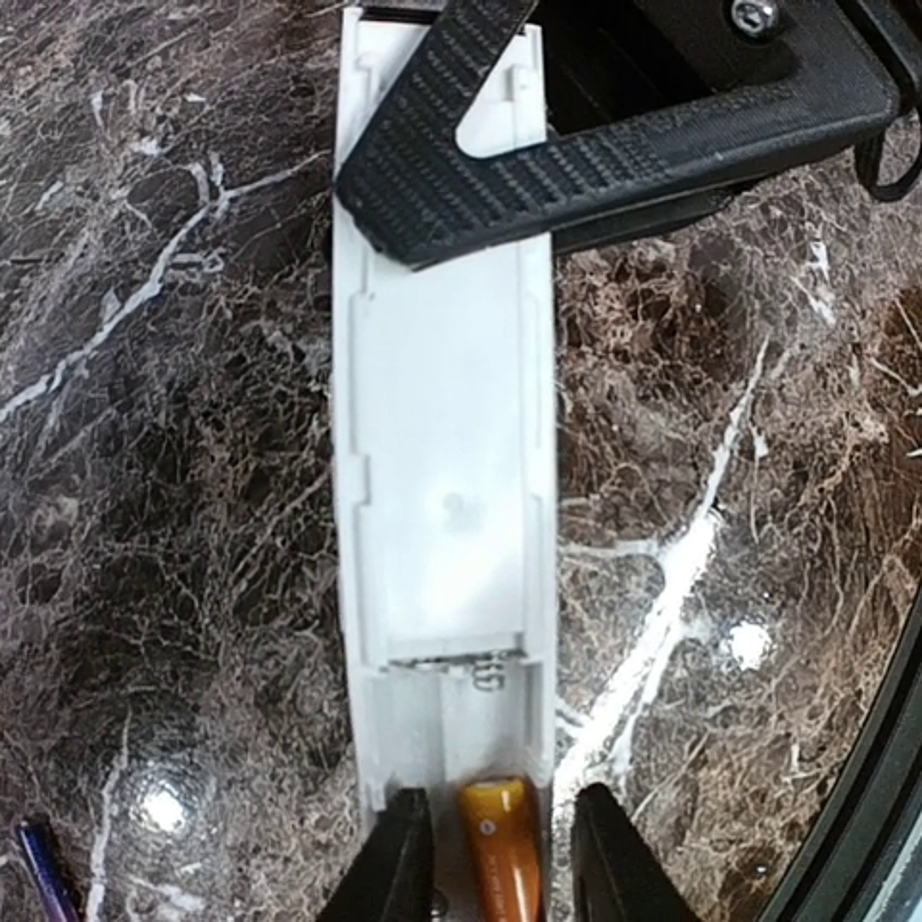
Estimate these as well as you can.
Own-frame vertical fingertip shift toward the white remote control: Up
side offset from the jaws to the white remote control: 0.7 cm to the left
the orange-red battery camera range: 8.2 cm
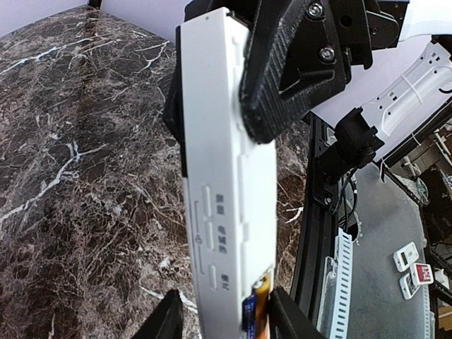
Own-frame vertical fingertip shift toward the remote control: Up
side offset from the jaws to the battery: 1.3 cm to the right
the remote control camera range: 6.8 cm
